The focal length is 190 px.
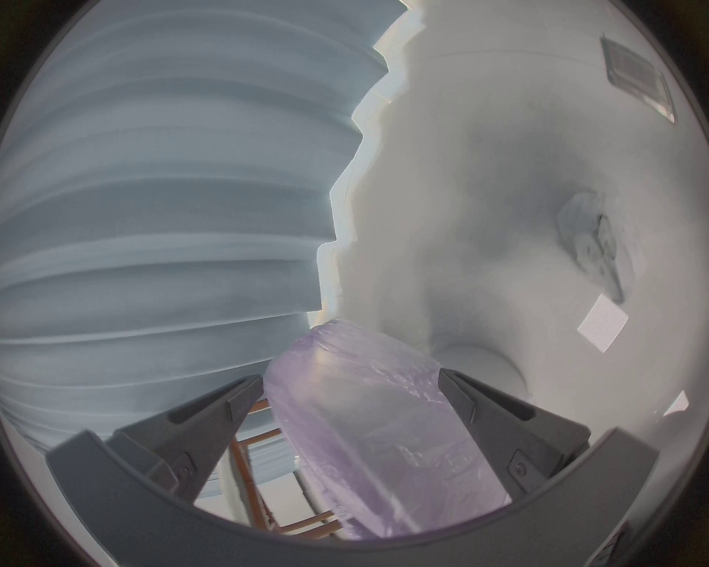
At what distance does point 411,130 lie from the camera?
0.27 m

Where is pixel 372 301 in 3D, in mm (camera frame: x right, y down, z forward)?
(40, 38, 421)

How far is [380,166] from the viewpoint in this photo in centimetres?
34.5

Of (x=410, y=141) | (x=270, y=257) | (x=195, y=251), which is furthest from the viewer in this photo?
(x=270, y=257)

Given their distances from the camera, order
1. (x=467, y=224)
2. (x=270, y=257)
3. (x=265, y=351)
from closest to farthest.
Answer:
1. (x=467, y=224)
2. (x=270, y=257)
3. (x=265, y=351)

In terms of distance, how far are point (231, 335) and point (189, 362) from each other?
156 millimetres

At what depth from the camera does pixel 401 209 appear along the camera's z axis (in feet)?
1.06

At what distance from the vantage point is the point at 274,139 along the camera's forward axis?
0.928ft

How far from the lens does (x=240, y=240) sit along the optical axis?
36.1 centimetres

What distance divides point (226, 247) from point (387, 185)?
14.59 inches

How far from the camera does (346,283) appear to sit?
500 millimetres

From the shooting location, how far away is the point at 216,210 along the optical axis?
1.007 ft

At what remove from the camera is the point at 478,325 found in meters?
0.23

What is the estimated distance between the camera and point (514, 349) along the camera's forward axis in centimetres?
19.3

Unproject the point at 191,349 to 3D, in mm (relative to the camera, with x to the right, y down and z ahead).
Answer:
(-474, 191, 430)

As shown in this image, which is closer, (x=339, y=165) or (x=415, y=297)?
(x=415, y=297)

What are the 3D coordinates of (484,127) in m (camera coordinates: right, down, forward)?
(0.173, -0.209, 0.176)

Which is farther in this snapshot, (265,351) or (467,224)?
(265,351)

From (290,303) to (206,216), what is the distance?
0.30 metres

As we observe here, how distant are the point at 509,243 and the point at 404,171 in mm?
212

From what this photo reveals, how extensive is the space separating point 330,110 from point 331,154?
0.317 feet

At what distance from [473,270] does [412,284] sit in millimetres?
112

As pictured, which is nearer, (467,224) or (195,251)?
(467,224)
